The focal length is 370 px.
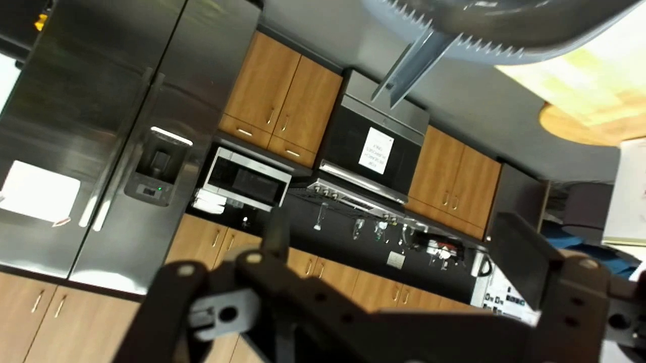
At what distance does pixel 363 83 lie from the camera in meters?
2.474

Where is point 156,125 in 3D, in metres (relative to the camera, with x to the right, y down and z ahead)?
(-0.817, -0.275, 1.810)

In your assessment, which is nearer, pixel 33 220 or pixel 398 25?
pixel 398 25

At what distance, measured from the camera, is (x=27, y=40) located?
80.97 inches

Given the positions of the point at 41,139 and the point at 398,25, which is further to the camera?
the point at 41,139

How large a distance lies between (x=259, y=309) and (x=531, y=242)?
0.097 m

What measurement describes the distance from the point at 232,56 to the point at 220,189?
788 millimetres

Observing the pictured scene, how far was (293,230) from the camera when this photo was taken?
270.4cm

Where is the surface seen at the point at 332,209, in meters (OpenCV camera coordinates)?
(0.069, 0.216, 2.845)

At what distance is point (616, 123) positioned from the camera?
1.682 feet

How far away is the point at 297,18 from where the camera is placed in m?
2.133

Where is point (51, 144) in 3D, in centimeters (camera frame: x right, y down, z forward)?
(-116.9, -16.1, 159.3)

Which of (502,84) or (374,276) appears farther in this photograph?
(374,276)

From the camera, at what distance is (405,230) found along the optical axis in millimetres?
3123

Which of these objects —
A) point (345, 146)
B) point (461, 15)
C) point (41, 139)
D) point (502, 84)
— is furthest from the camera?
point (345, 146)

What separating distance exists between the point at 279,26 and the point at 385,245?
1840mm

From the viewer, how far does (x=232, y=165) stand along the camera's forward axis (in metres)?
2.324

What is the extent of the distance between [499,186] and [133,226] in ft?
8.864

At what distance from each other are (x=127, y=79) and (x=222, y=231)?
0.991 meters

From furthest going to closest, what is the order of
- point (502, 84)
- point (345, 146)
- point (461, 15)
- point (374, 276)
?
point (374, 276) > point (345, 146) > point (502, 84) > point (461, 15)

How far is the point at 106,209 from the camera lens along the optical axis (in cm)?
168.1

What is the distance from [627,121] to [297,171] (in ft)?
6.292

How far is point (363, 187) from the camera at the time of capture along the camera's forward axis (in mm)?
2423
